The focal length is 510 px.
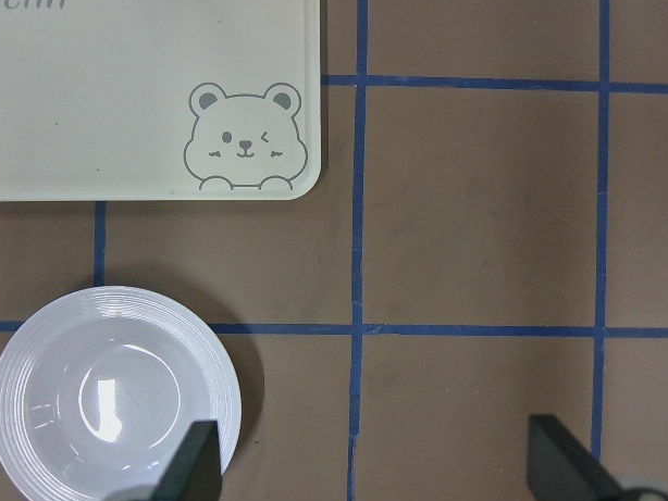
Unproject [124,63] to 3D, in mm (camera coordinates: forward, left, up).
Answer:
(474, 197, 176)

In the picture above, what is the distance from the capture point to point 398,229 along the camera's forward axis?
48.9 cm

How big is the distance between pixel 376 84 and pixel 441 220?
0.474 ft

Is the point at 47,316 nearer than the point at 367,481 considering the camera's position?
Yes

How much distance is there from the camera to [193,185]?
0.480 meters

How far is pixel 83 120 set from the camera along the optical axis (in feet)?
1.556

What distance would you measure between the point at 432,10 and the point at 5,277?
0.481m

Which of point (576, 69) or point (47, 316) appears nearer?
point (47, 316)

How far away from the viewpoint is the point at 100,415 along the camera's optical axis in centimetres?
47.9

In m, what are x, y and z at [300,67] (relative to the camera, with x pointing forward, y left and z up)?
(0.480, 0.032, 0.174)

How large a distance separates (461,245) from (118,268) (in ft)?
1.086

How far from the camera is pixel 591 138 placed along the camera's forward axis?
492mm

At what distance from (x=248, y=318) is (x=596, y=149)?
0.376m

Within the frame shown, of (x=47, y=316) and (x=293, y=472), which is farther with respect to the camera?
(x=293, y=472)

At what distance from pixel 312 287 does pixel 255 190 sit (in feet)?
0.354

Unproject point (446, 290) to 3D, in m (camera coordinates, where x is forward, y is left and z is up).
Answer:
(0.492, -0.109, -0.039)

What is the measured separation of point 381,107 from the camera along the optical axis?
0.485 m

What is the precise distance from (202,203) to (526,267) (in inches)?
12.53

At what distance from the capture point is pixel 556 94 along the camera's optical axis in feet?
1.607

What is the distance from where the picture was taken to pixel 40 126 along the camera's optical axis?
473 millimetres

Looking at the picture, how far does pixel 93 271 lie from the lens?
48.2 cm
